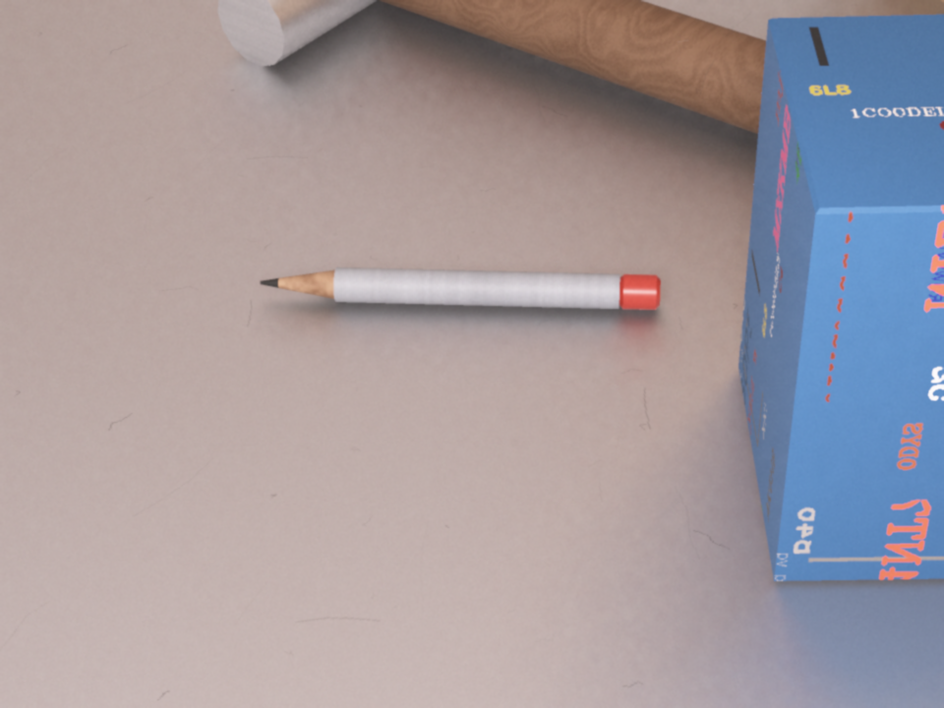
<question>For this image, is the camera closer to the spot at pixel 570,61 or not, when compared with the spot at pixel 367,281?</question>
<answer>no</answer>
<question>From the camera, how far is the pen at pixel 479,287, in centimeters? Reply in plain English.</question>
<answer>The camera depth at the pen at pixel 479,287 is 44.0 cm.</answer>
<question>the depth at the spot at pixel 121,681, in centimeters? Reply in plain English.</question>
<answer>In camera coordinates, the spot at pixel 121,681 has a depth of 35.5 cm.</answer>
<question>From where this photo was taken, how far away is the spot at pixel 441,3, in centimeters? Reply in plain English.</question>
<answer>The camera depth at the spot at pixel 441,3 is 53.9 cm.</answer>
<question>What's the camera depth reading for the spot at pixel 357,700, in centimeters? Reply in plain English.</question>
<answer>The camera depth at the spot at pixel 357,700 is 34.9 cm.</answer>
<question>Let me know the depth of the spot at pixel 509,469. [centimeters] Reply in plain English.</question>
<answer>The spot at pixel 509,469 has a depth from the camera of 39.9 cm.</answer>
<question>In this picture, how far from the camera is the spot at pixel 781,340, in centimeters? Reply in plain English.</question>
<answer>Along the camera's viewing axis, the spot at pixel 781,340 is 35.4 cm out.</answer>
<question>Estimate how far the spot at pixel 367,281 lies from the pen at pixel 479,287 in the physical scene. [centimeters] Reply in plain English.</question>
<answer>A string stretched from the pen at pixel 479,287 to the spot at pixel 367,281 would measure 2.8 cm.</answer>
